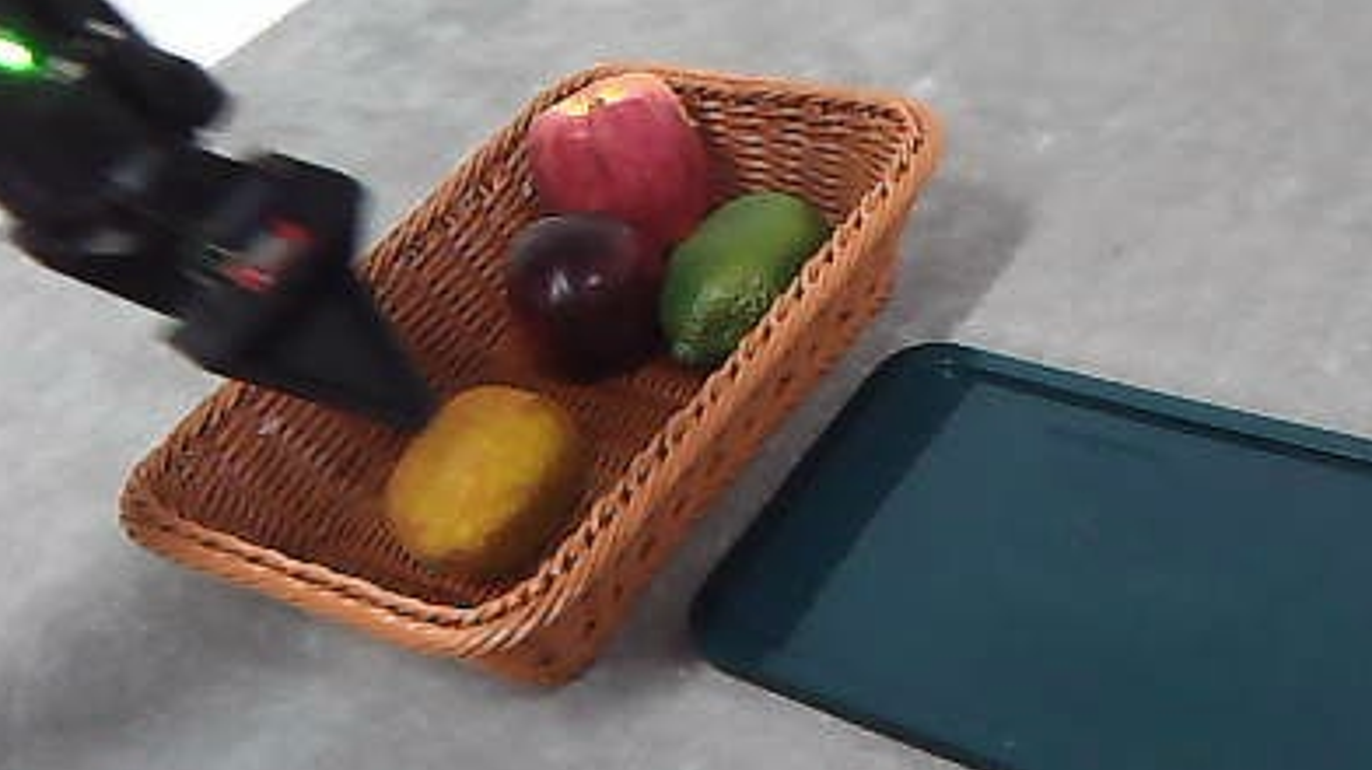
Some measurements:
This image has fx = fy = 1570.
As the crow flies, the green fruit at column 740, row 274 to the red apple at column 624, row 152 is 0.08 m.
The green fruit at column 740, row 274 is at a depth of 0.57 m.
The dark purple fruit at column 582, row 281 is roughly 0.05 m across.
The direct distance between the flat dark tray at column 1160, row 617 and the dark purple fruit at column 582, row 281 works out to 0.25 m.
